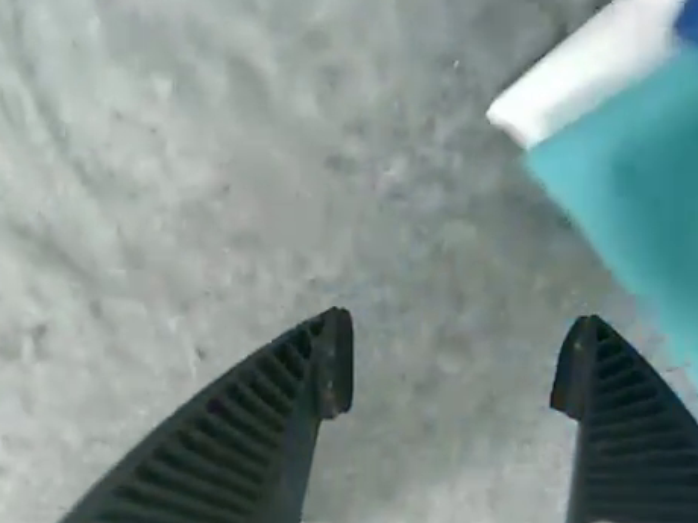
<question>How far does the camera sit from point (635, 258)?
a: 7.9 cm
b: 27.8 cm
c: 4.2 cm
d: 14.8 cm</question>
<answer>d</answer>
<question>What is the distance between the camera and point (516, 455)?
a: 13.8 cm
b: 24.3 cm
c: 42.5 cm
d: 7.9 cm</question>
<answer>b</answer>
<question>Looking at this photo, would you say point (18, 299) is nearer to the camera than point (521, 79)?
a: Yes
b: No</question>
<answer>b</answer>
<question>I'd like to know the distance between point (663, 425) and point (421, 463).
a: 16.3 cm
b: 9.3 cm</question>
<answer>a</answer>
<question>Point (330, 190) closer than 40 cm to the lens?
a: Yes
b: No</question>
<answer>a</answer>
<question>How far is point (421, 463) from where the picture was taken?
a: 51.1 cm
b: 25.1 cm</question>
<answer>b</answer>
